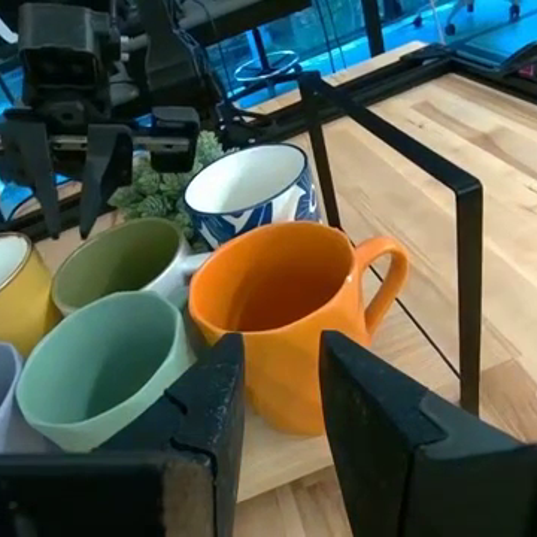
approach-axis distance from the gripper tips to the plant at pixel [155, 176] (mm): 319
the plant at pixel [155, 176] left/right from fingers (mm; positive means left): +81
